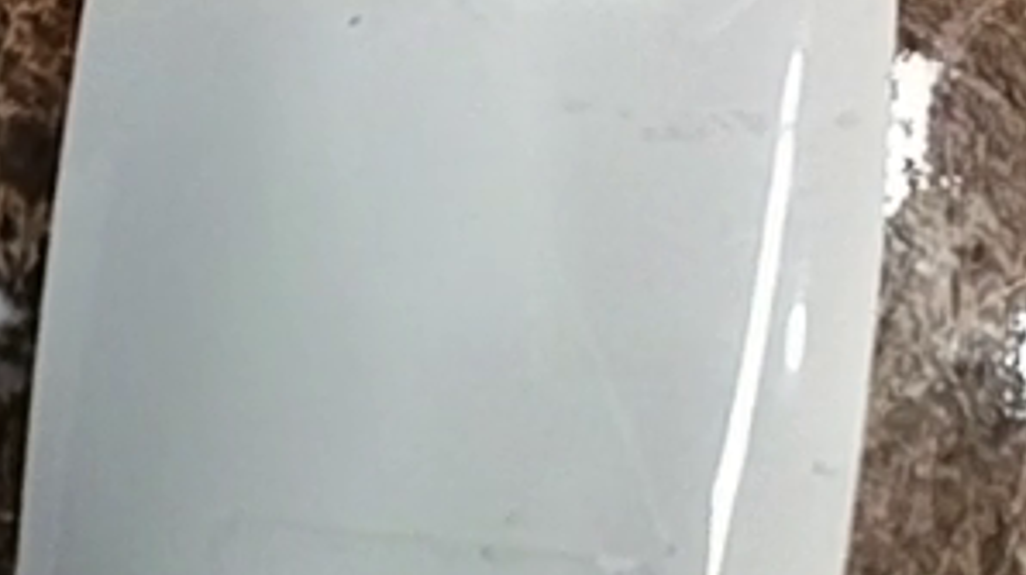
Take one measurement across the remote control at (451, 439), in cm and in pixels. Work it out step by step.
Physical size ~ 5.3 cm
Edges: (33, 393), (855, 484)
Size in the image = sqrt((855 - 33)**2 + (484 - 393)**2) = 827 px
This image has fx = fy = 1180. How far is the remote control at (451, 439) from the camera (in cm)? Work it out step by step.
Depth = focal length * physical size / size in the image = 1180 * 5.3 / 827 = 7.6 cm
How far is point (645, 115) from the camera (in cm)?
7.0
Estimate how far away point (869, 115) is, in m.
0.071
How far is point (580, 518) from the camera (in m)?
0.072
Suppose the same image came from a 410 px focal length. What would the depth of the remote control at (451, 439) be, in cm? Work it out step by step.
Depth = focal length * physical size / size in the image = 410 * 5.3 / 827 = 2.6 cm
